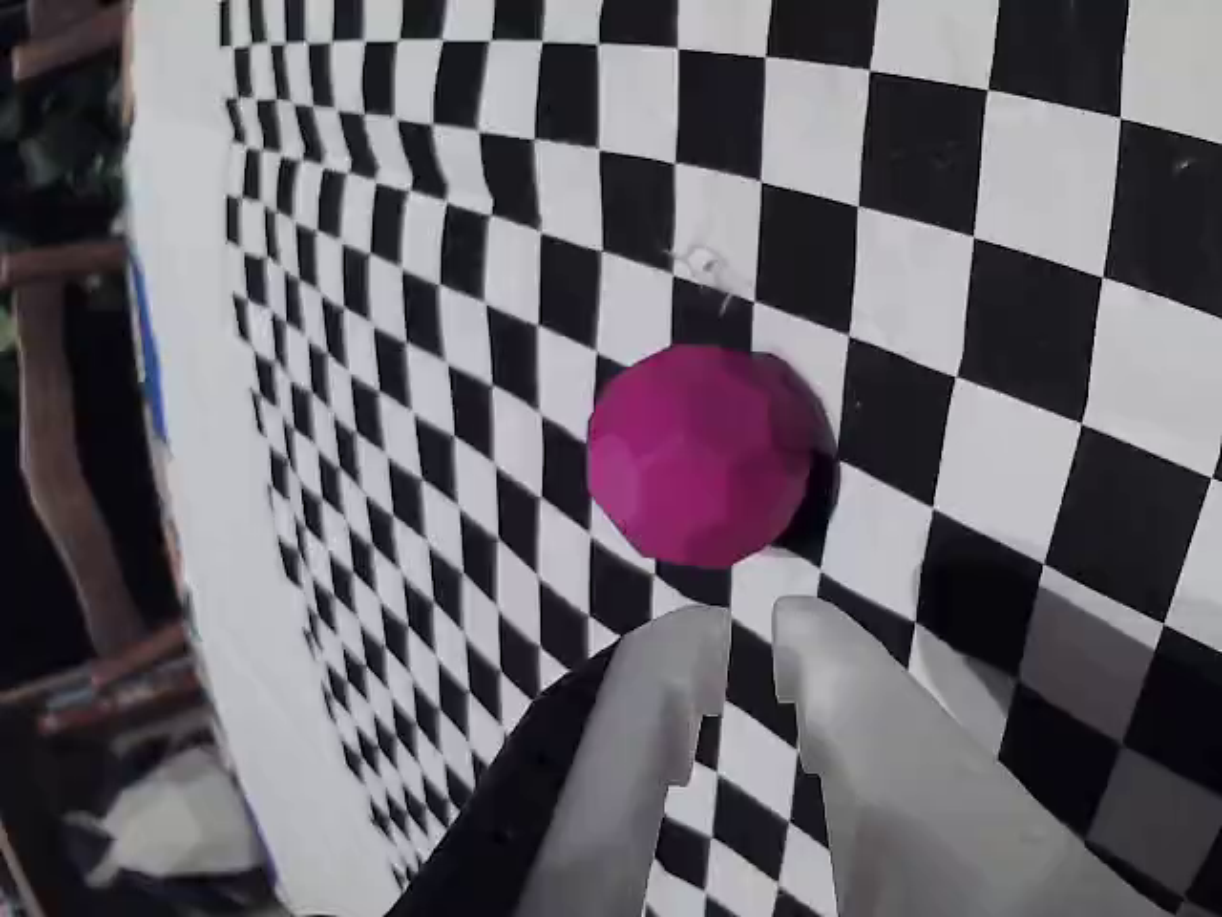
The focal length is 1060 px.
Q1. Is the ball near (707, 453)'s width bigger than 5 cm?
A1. no

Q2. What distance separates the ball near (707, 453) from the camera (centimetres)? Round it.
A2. ~14 cm

